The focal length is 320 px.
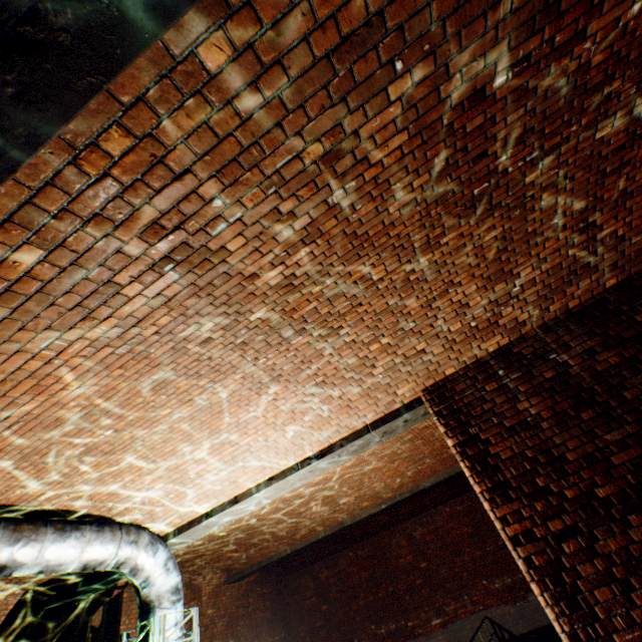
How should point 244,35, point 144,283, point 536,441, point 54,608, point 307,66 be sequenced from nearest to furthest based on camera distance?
point 244,35 → point 307,66 → point 144,283 → point 536,441 → point 54,608

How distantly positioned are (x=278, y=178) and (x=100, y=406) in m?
2.92

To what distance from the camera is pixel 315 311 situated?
10.6ft

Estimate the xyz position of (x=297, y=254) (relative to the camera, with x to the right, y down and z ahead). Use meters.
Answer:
(-0.19, -0.55, 2.64)

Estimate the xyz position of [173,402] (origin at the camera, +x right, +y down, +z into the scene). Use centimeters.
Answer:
(-165, 91, 359)

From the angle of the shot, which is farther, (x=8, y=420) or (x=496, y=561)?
(x=496, y=561)

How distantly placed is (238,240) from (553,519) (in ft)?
13.1

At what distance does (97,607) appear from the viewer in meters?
6.89

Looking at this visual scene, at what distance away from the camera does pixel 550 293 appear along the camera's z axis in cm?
389

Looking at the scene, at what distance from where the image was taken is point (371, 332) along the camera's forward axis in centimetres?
370

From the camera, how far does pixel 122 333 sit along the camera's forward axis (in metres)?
2.61

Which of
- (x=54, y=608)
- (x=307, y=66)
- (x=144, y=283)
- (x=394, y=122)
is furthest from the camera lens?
(x=54, y=608)

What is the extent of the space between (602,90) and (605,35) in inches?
16.8

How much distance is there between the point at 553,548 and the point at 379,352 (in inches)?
98.9

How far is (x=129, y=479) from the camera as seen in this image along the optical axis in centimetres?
445

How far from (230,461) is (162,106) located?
4435 mm

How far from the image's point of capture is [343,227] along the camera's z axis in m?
2.60

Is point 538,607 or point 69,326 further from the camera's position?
point 538,607

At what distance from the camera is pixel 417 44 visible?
1743mm

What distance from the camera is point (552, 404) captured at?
3.68 meters

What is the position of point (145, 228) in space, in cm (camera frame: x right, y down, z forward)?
(-108, -57, 197)

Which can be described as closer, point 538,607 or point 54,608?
point 54,608

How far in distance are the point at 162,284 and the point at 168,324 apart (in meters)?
0.48
